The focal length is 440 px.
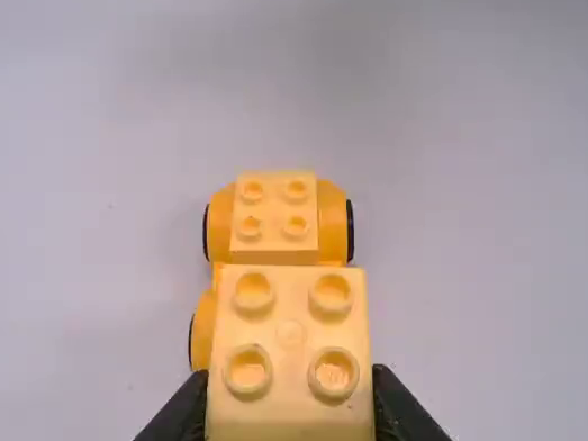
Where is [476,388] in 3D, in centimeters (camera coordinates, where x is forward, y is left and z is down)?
(16.5, -6.9, 6.4)

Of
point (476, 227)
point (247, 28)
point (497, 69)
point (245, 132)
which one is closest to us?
point (476, 227)

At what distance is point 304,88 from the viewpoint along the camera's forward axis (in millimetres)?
264

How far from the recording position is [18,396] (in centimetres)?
16.7

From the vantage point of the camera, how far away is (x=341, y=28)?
29.6 cm

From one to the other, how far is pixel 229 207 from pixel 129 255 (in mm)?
63

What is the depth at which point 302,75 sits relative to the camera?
27.0 cm

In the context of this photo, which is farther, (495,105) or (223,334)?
(495,105)

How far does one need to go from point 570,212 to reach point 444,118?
0.263 feet

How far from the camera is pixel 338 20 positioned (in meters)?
0.301

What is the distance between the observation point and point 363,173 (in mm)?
226

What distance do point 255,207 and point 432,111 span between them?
0.136m

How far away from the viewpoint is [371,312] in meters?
0.183

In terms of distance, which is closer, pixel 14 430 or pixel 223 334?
pixel 223 334

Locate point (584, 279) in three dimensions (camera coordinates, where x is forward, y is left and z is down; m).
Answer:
(0.189, -0.125, 0.026)

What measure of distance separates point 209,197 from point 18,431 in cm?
12.5

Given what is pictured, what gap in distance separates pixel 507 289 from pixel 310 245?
0.092 metres

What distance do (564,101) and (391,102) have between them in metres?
0.098

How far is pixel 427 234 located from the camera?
20.4 centimetres

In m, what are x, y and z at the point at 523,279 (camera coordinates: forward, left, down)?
(0.190, -0.099, 0.026)

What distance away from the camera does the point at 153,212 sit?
216mm

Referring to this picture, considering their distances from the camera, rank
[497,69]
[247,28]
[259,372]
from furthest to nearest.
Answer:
[247,28] → [497,69] → [259,372]

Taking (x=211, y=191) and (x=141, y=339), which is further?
(x=211, y=191)
